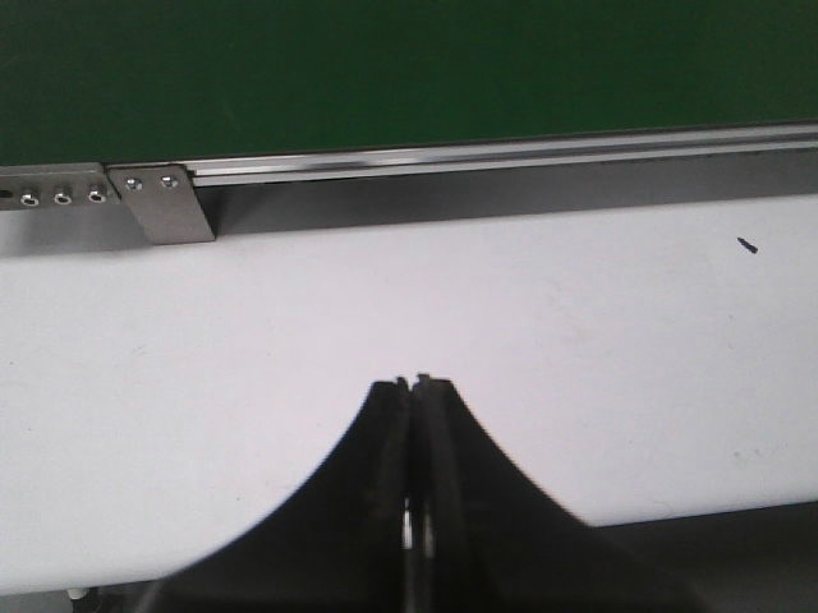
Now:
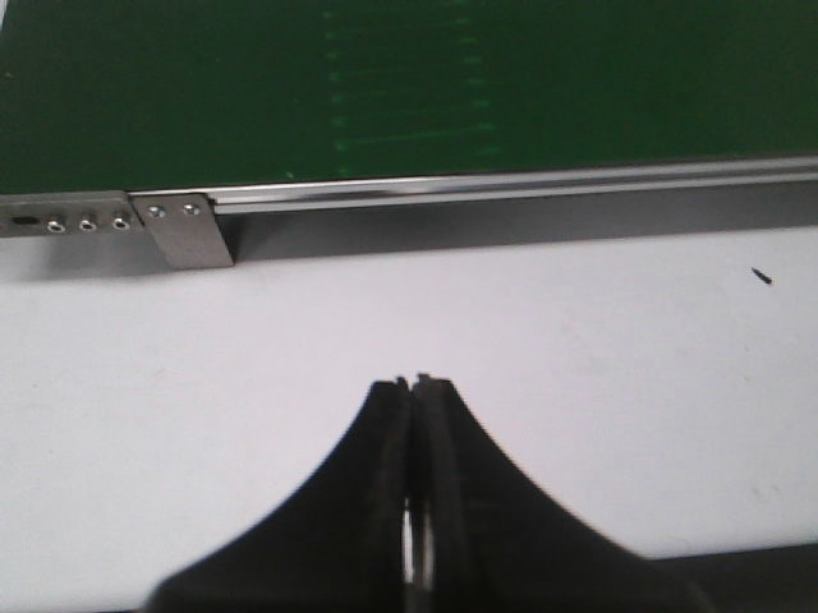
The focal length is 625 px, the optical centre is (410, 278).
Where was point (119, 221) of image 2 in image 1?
[95, 194]
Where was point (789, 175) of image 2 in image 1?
[777, 144]
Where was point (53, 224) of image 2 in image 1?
[26, 197]
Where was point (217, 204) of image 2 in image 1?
[197, 176]
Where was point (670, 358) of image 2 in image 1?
[657, 328]
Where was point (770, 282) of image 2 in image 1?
[755, 251]
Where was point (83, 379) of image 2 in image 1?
[64, 357]
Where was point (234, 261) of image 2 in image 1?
[215, 234]
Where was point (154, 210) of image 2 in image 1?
[131, 182]
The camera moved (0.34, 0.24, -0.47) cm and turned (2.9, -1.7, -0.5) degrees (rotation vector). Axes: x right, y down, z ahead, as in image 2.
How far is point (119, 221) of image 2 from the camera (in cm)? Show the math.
Match in image 1: (95, 194)
Lens distortion: small
Without the rotation = (95, 194) rotated by (-2.9, 1.7, 0.5) degrees = (120, 224)
Shift in y = 224 - 221 = 3 px, too small to triangulate
Estimated depth: about 29.0 cm
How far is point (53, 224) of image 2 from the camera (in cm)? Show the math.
Match in image 1: (26, 197)
Lens distortion: small
Without the rotation = (26, 197) rotated by (-2.9, 1.7, 0.5) degrees = (54, 227)
Shift in y = 227 - 224 = 3 px, too small to triangulate
Estimated depth: about 28.7 cm
